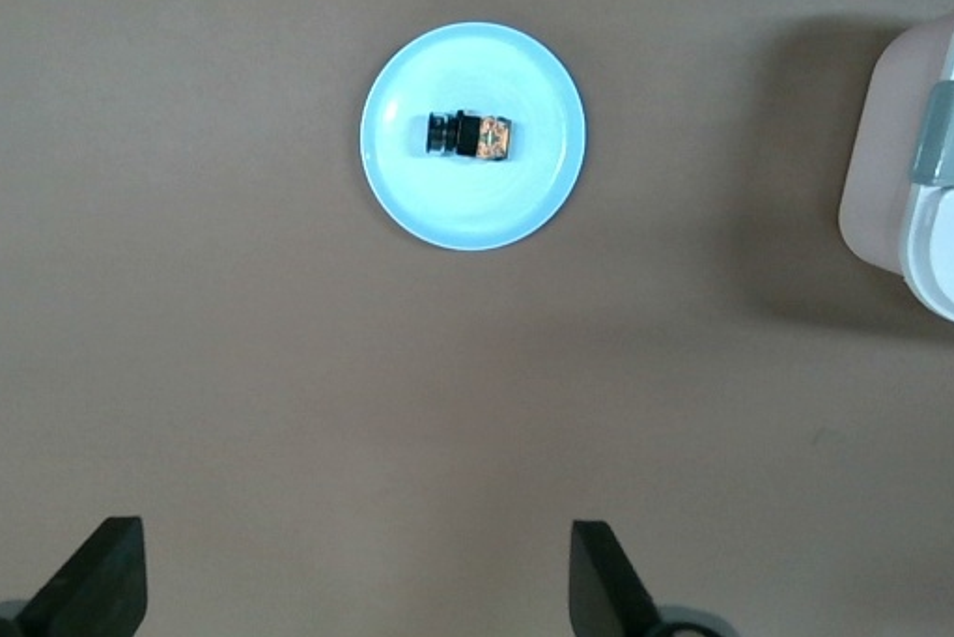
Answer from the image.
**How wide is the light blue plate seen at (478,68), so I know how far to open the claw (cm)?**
approx. 18.6 cm

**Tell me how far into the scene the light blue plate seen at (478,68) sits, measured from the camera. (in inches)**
approx. 23.6 in

